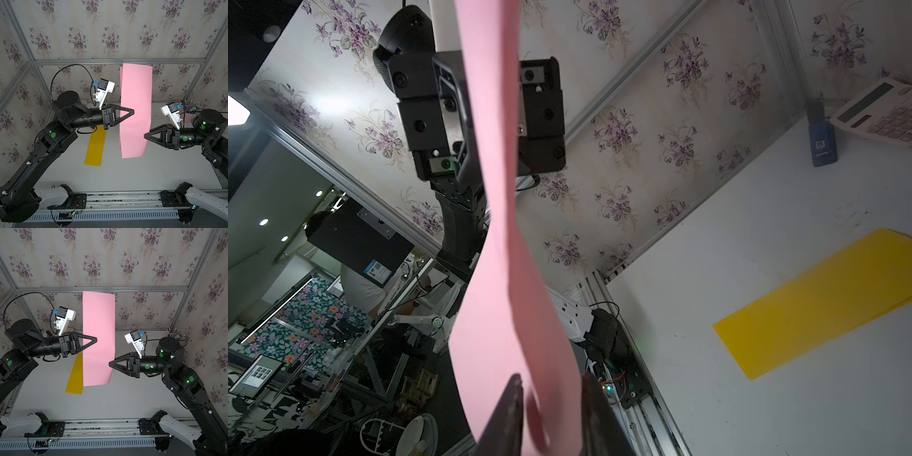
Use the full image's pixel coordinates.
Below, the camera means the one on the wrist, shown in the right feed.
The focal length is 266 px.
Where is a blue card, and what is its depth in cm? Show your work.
Pixel: (824, 140)
Edge pixels: (819, 121), (825, 164)
Span in the image = √((825 − 819)² + (164 − 121)²) = 43 px
Actual span ≈ 9.3 cm
Depth = focal length × actual span / span in the image = 266 × 9.3 / 43 = 57.5 cm
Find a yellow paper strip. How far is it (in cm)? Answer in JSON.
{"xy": [822, 304], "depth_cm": 43.0}
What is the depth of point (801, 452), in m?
0.352
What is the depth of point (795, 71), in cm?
69.8
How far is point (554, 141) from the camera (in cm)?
17.0
